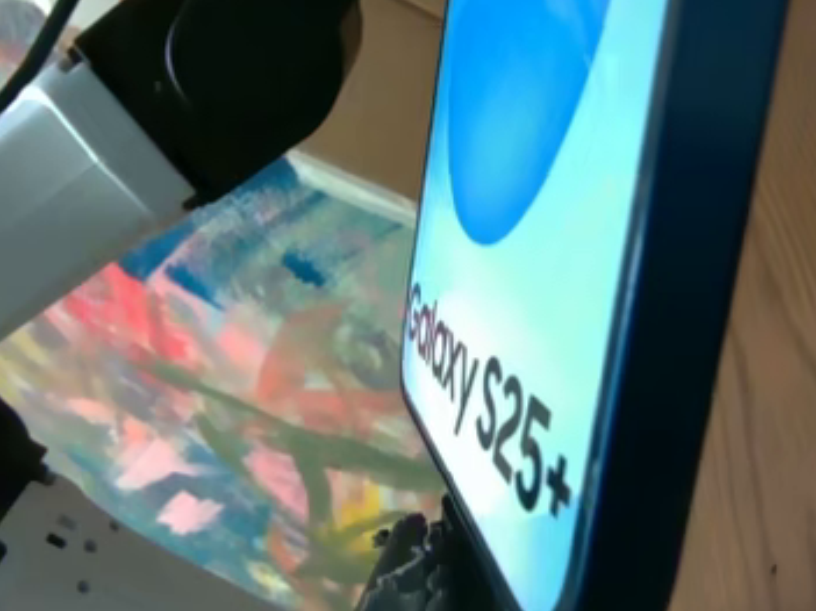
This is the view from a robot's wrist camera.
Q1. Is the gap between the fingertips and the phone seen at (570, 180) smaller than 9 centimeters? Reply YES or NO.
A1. YES

